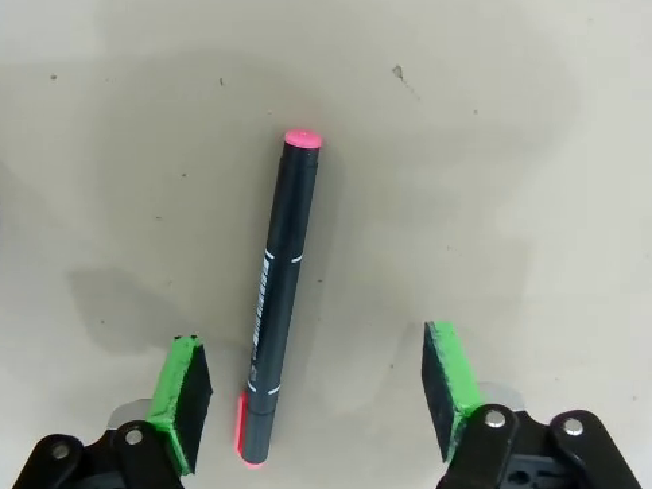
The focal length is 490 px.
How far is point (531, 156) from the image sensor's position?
12.6cm

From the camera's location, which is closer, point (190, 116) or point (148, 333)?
point (190, 116)

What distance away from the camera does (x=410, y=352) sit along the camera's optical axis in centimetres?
15.9

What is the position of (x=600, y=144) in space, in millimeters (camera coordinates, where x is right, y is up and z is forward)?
(79, 28, 124)

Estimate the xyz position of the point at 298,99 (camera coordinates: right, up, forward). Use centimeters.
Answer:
(-0.7, 3.5, 11.5)

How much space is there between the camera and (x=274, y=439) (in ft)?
0.593

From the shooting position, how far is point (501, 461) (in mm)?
84

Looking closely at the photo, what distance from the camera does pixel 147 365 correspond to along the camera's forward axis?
6.20 inches

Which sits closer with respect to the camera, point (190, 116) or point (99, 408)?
point (190, 116)

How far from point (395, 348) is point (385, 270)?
1.24 inches

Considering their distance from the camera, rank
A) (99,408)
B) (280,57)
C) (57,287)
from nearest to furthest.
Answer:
(280,57) → (57,287) → (99,408)

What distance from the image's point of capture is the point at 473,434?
9.2 centimetres

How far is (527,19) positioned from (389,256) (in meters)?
0.075

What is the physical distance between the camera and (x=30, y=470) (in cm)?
8.0

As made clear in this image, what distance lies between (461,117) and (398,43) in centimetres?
2.5

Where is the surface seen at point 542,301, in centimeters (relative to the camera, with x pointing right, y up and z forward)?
(7.2, -1.9, 15.2)

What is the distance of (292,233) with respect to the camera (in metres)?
0.127

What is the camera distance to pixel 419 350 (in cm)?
16.0

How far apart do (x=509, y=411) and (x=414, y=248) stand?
2.21 inches

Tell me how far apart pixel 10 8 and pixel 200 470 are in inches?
7.30

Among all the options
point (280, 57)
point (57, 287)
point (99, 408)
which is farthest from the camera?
point (99, 408)

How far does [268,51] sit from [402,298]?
0.267 ft
